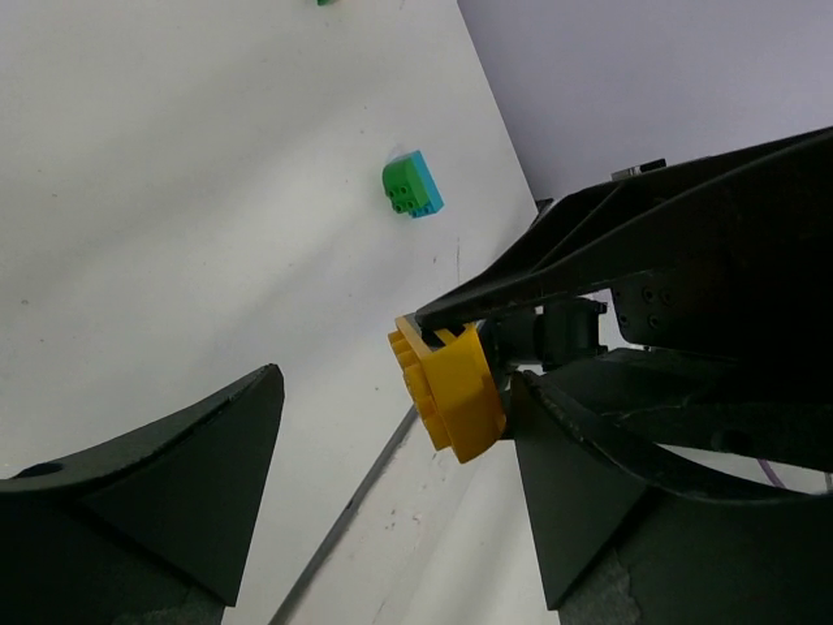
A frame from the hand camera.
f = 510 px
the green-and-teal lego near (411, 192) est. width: 4.8 cm
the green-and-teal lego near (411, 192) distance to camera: 50.3 cm
